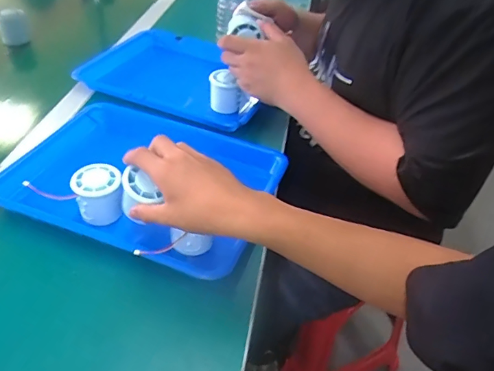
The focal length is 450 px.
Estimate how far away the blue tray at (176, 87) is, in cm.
83.8
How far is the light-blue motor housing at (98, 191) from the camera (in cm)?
54.5
